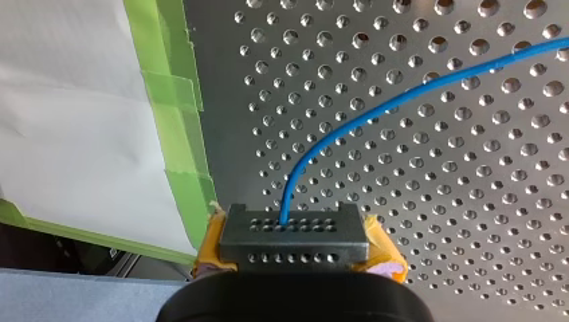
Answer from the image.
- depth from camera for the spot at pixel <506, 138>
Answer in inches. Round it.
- ~9 inches
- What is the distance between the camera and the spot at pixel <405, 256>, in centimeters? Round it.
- ~33 centimeters
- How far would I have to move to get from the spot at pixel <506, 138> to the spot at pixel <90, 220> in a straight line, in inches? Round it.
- ~16 inches
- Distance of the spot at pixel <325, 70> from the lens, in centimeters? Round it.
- ~24 centimeters
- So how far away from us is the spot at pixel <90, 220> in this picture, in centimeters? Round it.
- ~45 centimeters
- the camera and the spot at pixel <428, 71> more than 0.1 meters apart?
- yes
